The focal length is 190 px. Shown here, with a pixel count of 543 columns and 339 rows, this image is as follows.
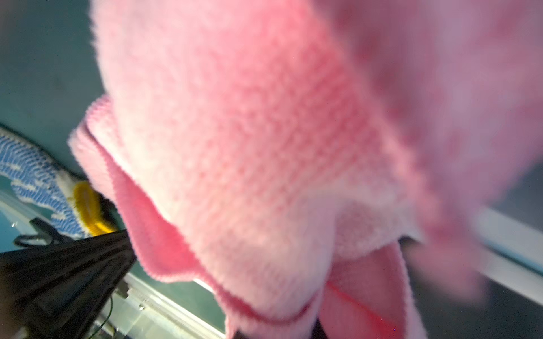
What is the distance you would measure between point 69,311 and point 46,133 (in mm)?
120

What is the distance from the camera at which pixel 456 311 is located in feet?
0.272

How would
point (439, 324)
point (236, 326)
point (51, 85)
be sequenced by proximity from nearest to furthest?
point (236, 326) → point (439, 324) → point (51, 85)

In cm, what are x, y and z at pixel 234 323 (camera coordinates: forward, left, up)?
(6.6, 1.2, -5.1)

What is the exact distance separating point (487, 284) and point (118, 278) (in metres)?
0.199

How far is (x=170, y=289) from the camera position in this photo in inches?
9.06

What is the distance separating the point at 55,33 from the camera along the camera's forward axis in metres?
0.090

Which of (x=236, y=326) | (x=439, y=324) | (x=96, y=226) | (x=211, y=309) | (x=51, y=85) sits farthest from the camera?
(x=211, y=309)

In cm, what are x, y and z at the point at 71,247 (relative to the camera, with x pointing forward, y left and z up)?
(10.9, 11.3, -4.4)

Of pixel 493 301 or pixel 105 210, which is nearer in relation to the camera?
pixel 493 301

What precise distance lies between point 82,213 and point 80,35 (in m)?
0.139

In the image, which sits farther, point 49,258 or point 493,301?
point 49,258

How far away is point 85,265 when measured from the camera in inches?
4.50

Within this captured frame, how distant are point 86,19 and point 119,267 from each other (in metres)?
0.135

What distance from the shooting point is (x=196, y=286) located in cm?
19.8

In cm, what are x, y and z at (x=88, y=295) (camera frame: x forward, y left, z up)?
(11.5, 10.9, -7.3)

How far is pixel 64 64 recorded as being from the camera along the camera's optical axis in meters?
0.098

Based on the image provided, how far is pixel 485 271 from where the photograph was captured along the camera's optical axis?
0.071 meters

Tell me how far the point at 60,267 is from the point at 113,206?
0.072m

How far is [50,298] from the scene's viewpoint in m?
0.104

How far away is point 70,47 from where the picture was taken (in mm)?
91

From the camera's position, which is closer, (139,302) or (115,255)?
(115,255)

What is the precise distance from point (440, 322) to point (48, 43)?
228 millimetres
